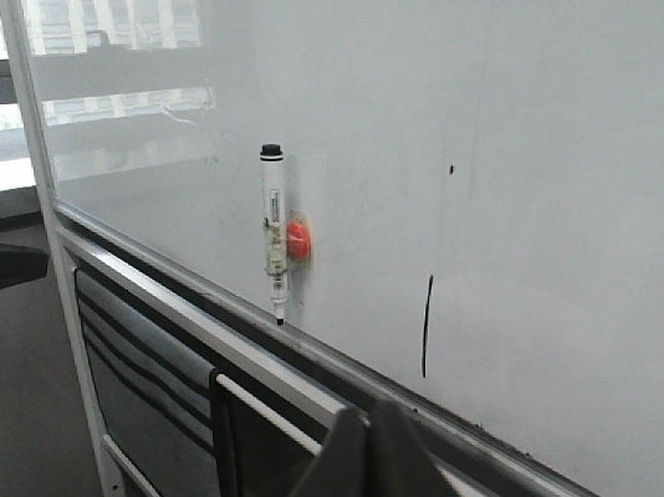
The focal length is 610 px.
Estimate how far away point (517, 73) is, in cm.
27.8
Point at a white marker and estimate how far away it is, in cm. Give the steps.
Pixel: (275, 223)
Edges: (271, 144), (280, 324)
Size in pixels = sqrt((280 - 271)**2 + (324 - 144)**2) = 180 px
Real size ~ 13.6 cm
Distance = focal length * real size / size in pixels = 610 * 13.6 / 180 = 46.1 cm
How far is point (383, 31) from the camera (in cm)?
33.0
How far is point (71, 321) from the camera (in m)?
0.949
